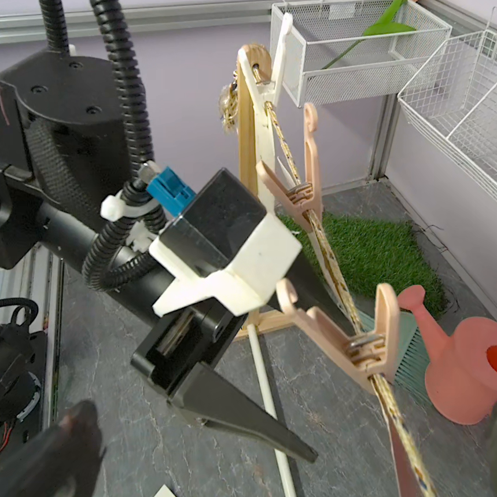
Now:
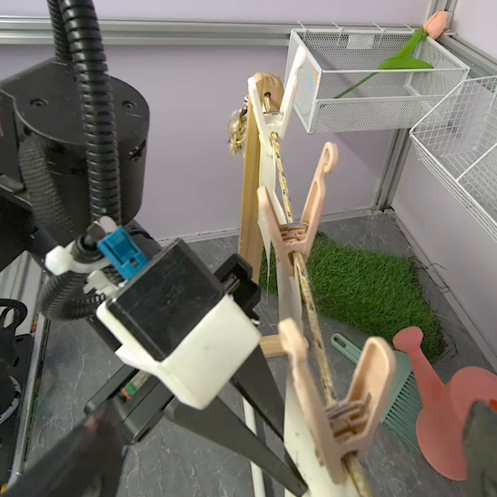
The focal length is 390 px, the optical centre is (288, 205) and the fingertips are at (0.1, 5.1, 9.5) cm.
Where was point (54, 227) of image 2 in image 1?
[70, 203]
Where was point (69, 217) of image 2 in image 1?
[83, 192]
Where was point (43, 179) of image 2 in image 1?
[53, 159]
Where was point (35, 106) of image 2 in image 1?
[36, 92]
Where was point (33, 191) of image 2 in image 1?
[46, 171]
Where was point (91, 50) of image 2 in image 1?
[112, 11]
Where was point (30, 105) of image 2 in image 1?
[31, 91]
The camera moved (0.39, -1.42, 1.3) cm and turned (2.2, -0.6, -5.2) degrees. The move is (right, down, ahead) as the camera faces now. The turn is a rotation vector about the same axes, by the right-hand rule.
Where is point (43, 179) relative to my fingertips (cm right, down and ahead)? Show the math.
Same point in image 1: (53, 159)
Lens distortion: small, but non-square pixels can throw off triangulation
Depth by eye ≈ 15.8 cm
Right of the camera = (x - centre x) · depth / focal length = (43 - 288) · 15.8 / 390 = -9.9 cm
Down from the camera = (y - centre y) · depth / focal length = (179 - 205) · 15.8 / 390 = -1.1 cm
Offset = (right, down, depth) - fingertips = (-9.9, -1.1, 15.8) - (0.1, 5.1, 9.5) = (-10.0, -6.2, 6.3) cm
If I closed now, would that point be between the fingertips? no
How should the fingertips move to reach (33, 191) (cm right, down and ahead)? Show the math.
Same point in image 1: (46, 171)
Lens distortion: small, but non-square pixels can throw off triangulation
Depth by eye ≈ 16.3 cm
Right of the camera = (x - centre x) · depth / focal length = (33 - 288) · 16.3 / 390 = -10.7 cm
Down from the camera = (y - centre y) · depth / focal length = (191 - 205) · 16.3 / 390 = -0.6 cm
Offset = (right, down, depth) - fingertips = (-10.7, -0.6, 16.3) - (0.1, 5.1, 9.5) = (-10.8, -5.7, 6.8) cm
If I closed now, would that point be between the fingertips? no
